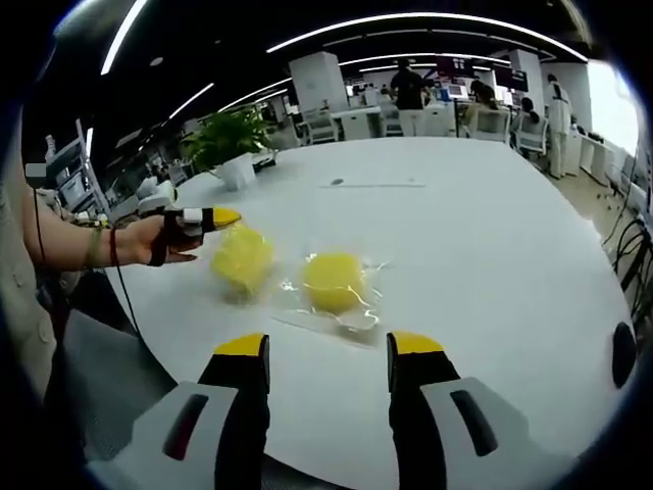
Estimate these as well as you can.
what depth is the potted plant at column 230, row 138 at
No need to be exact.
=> 68 cm
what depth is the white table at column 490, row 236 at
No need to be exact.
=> 29 cm
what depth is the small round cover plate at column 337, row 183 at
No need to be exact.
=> 60 cm
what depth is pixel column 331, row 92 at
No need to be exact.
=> 432 cm
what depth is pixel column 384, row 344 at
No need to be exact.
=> 21 cm
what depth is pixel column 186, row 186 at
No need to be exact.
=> 145 cm
